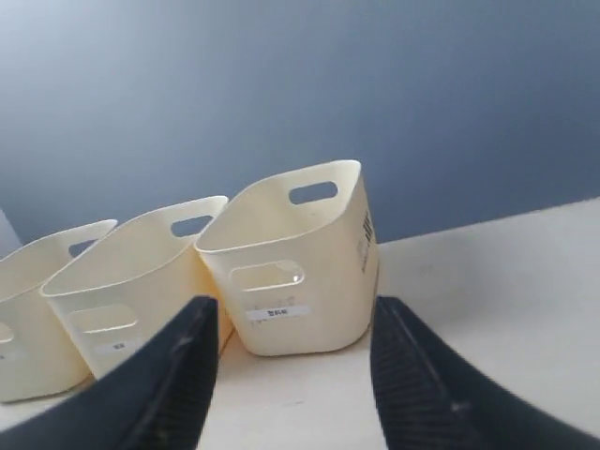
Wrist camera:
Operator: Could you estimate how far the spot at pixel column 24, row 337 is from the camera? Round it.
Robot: 53 centimeters.
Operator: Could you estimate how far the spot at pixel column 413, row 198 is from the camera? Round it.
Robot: 98 centimeters.
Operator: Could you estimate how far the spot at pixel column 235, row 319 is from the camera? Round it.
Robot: 51 centimeters.
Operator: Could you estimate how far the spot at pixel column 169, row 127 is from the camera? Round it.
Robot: 101 centimeters.
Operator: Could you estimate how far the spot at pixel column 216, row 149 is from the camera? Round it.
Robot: 101 centimeters.
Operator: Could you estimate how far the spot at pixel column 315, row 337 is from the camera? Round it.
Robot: 49 centimeters.
